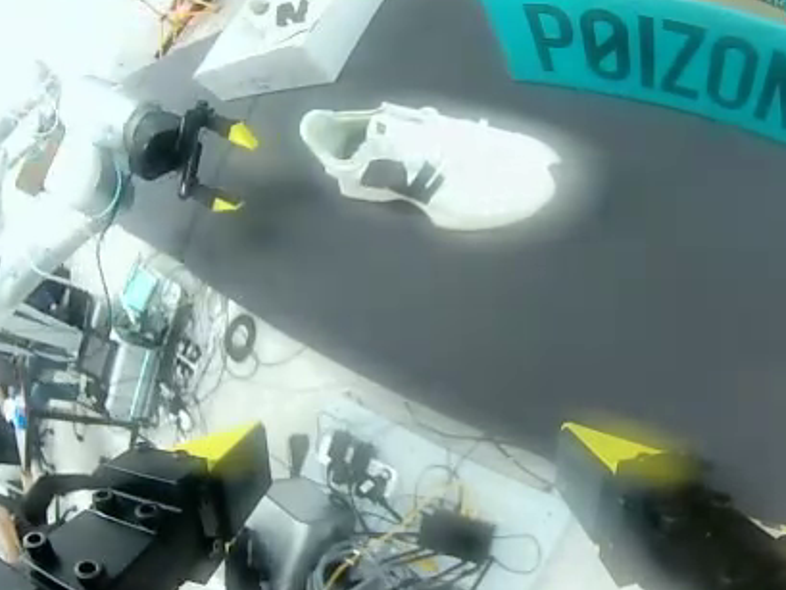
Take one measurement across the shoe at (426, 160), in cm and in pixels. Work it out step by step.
Physical span ≈ 9.4 cm
Edges: (416, 204), (438, 114)
Span in pixels = √((438 - 416)² + (204 - 114)²) = 93 px
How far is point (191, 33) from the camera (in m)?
3.524
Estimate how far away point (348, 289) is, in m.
0.484
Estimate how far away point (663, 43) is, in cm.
28.5
